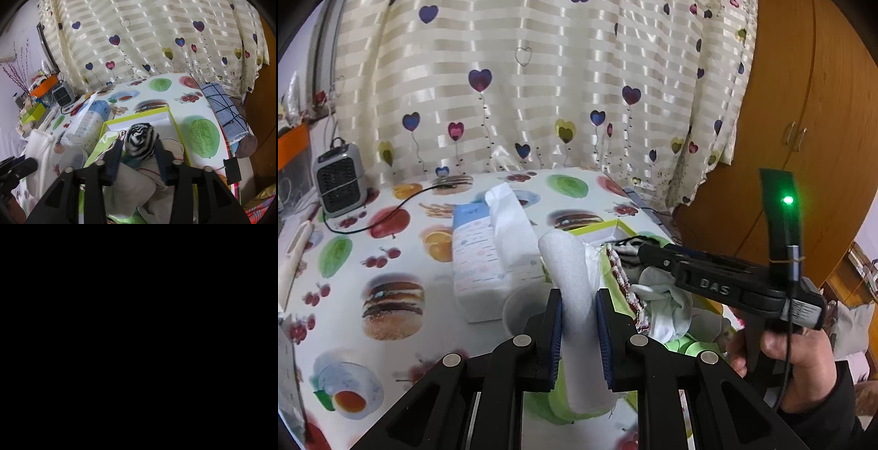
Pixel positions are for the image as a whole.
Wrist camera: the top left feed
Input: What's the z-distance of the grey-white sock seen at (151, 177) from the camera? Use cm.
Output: 11
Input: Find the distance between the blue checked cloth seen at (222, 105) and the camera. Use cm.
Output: 40
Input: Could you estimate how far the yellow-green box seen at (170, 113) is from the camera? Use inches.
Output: 8
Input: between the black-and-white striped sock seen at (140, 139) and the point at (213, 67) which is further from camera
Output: point at (213, 67)
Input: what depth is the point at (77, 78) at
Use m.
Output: 0.57
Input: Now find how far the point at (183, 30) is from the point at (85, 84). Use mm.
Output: 652
